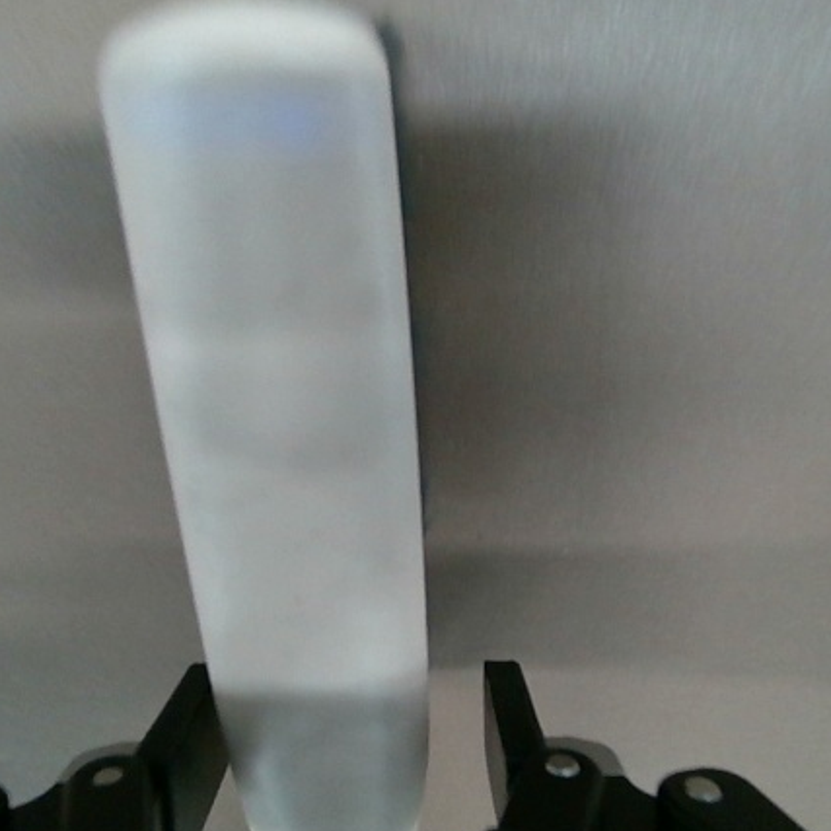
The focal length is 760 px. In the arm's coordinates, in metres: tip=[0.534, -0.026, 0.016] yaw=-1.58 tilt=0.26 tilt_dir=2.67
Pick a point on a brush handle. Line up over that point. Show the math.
Brush handle: at (285, 341)
Where the gripper would land: (354, 697)
Error right in the image ~ -0.004 m
Error up in the image ~ 0.085 m
Image right, in the arm's axes = (cos(yaw), sin(yaw)) = (cos(-1.58), sin(-1.58)) = (-0.009, -1.000)
Image up, in the arm's axes = (-sin(yaw), cos(yaw)) = (1.000, -0.009)
Move = error right * image right + error up * image up = -0.004 * (-0.009, -1.000) + 0.085 * (1.000, -0.009) = (0.085, 0.003) m
Goal = tip + move = (0.534, -0.026) + (0.085, 0.003) = (0.619, -0.023) m
Length of the move = sqrt(0.085**2 + 0.003**2) = 0.085 m
Lined up already (within 0.02 m)? 0.085 >= 0.02, so no
